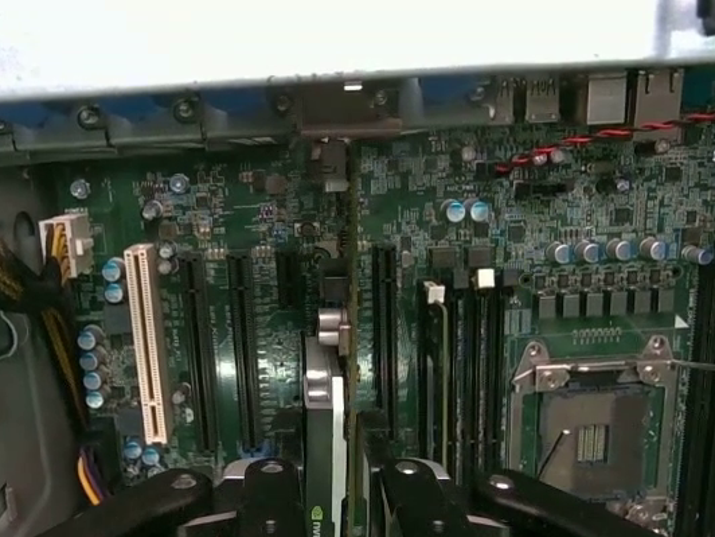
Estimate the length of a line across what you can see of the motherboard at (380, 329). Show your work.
True size ~ 27.4 cm
Edge pixels: (80, 363), (700, 294)
Apparent size = sqrt((700 - 80)**2 + (363 - 294)**2) = 624 px
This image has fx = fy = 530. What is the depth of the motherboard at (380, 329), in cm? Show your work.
Distance = focal length * true size / apparent size = 530 * 27.4 / 624 = 23.3 cm
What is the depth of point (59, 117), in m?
0.107
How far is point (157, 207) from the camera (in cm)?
21.9
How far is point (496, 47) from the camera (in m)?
0.070
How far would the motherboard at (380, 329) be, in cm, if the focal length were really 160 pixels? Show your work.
Distance = focal length * true size / apparent size = 160 * 27.4 / 624 = 7.0 cm
